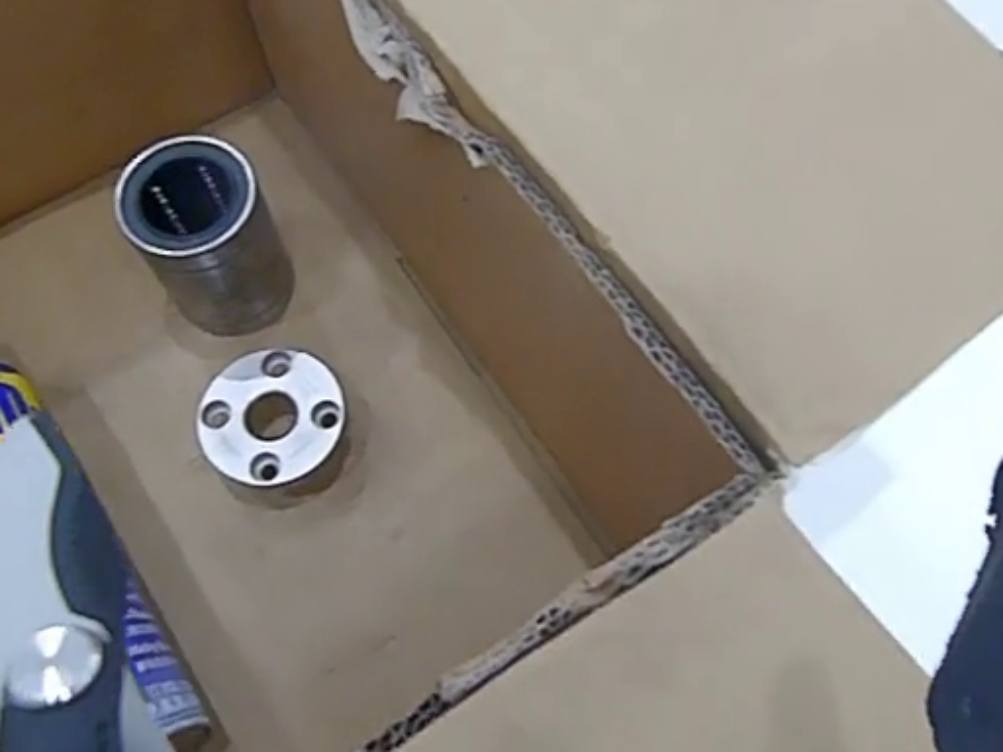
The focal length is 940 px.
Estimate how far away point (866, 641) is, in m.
0.200
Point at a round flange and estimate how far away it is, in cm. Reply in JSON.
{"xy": [273, 414], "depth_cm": 37.3}
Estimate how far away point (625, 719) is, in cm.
19.6
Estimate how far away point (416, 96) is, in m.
0.274
